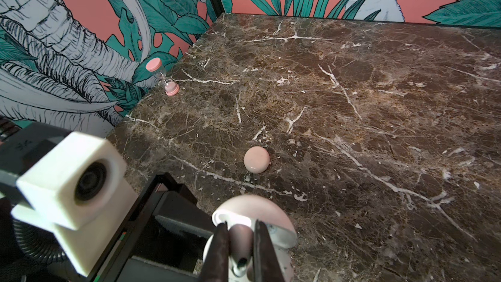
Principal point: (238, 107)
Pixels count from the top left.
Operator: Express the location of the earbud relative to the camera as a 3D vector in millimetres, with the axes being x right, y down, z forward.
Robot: (1, 48, 81)
